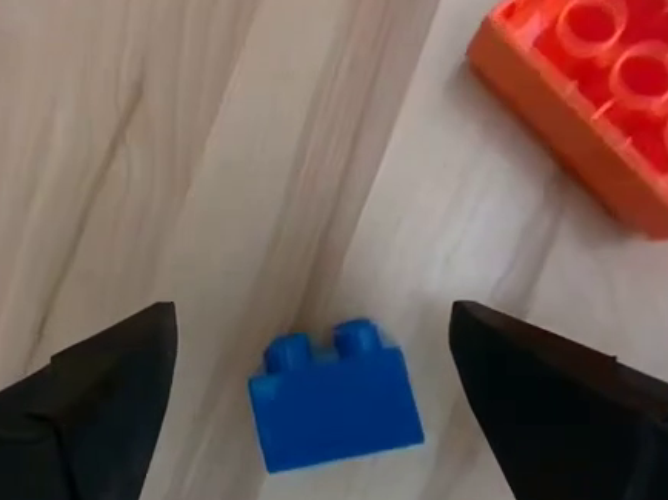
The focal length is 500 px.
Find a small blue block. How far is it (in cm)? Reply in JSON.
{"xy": [334, 397], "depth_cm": 9.7}
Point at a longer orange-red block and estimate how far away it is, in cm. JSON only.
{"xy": [616, 96], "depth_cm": 10.6}
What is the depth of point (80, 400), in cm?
6.4
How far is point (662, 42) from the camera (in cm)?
10.8
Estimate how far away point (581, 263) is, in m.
0.124
